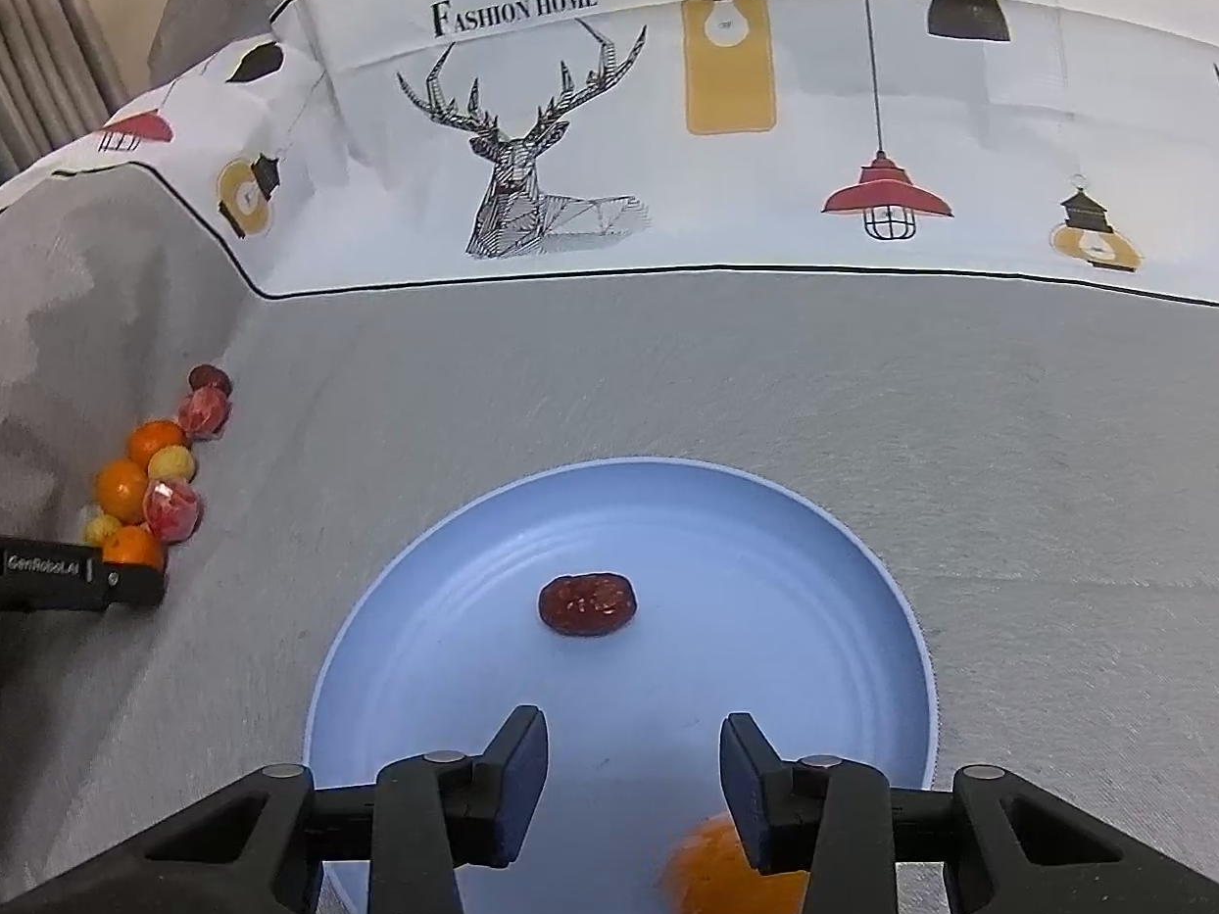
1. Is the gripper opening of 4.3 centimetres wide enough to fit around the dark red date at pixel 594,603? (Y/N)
Y
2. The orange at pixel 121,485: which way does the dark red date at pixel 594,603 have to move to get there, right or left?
left
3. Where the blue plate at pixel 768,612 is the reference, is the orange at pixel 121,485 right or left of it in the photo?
left
